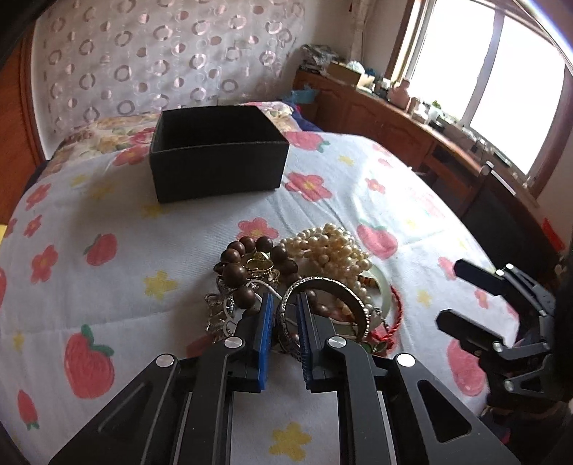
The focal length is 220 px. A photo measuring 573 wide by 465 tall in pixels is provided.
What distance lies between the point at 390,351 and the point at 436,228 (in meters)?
0.208

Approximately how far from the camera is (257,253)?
16.4 cm

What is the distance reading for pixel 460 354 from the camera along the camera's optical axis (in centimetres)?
14.1

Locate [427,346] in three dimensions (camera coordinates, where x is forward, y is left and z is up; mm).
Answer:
(145, -121, -96)

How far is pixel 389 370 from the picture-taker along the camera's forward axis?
0.064 meters

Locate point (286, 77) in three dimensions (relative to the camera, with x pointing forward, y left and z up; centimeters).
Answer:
(179.8, -0.3, 151.9)

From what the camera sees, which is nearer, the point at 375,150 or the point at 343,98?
the point at 375,150

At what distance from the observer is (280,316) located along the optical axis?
121 millimetres

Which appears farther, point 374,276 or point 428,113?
point 428,113

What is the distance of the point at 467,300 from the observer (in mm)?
188

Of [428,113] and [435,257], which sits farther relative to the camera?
[428,113]

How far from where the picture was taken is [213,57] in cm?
138.3

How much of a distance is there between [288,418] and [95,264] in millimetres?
186

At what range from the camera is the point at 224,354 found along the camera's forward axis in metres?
0.069

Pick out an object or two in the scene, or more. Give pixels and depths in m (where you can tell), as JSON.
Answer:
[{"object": "black box", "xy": [218, 153], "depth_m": 0.178}, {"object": "silver bangle", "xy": [323, 287]}]

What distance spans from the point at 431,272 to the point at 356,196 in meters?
0.128

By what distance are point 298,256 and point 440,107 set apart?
1.711 m

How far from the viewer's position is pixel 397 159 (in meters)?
0.398
